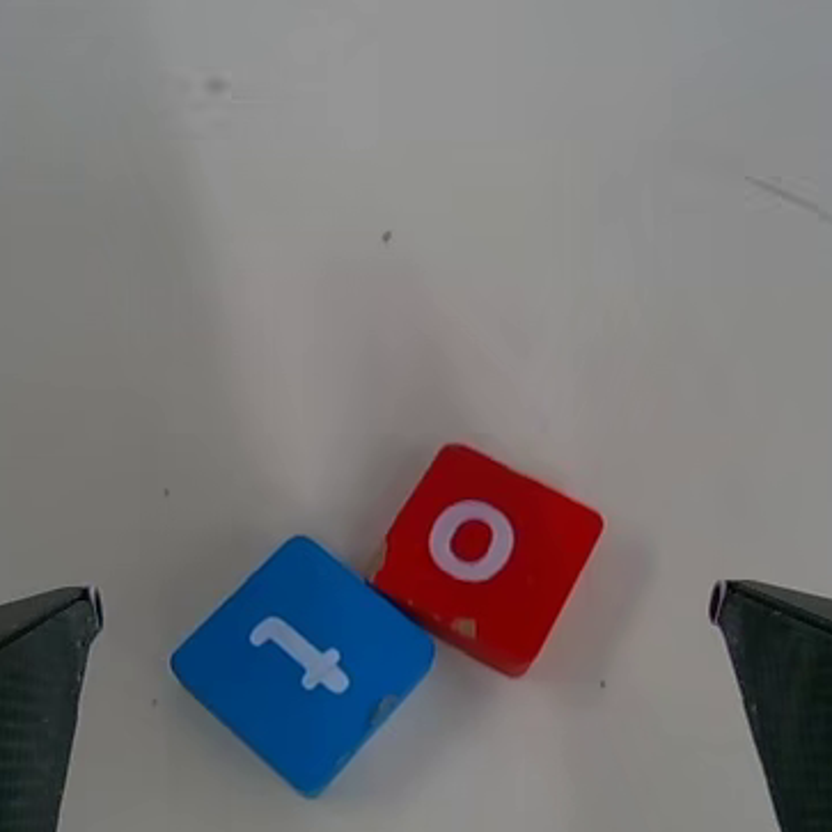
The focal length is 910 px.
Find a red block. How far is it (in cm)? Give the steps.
Location: (487, 548)
Opposite edges: (400, 514), (565, 599)
Apparent size = sqrt((565 - 400)**2 + (599 - 514)**2) = 186 px
Real size ~ 3.3 cm
Distance = focal length * real size / apparent size = 910 * 3.3 / 186 = 16.1 cm
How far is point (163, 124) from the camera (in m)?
0.218
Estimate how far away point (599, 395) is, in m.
0.187
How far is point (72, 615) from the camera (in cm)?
10.1
